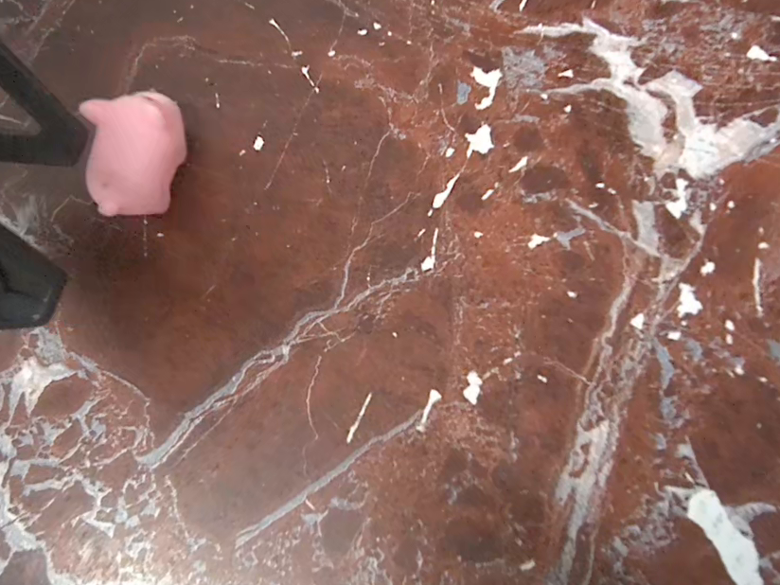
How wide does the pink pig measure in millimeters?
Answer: About 34mm.
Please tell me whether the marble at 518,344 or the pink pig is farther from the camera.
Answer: The pink pig is farther.
